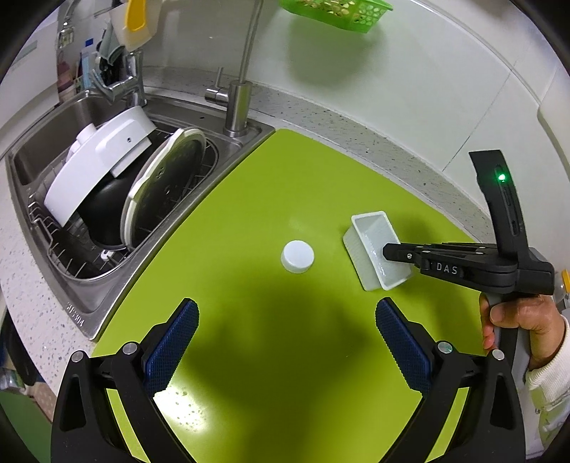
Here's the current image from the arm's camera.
Prompt: Tell me the distance between the camera and the surface at column 235, row 123. Report lengths in cm. Digits only.
Response: 30

Prompt: How far does the camera sit from the surface at column 311, row 289? Report lengths in cm. Digits only.
Response: 21

Prompt: Compared with the surface at column 129, row 313, is the surface at column 373, row 303 closer to the camera? Yes or no?
Response: No

Prompt: What's the camera's distance to the surface at column 212, row 111? Report lengths in cm. Digits only.
Response: 35

Prompt: How distant is the surface at column 129, row 313 from the surface at column 311, row 289? Report lengths in cm. Digits only.
Response: 18

Prompt: quick check: the surface at column 316, row 121 or the surface at column 166, row 243 closer to cam?
Response: surface at column 166, row 243

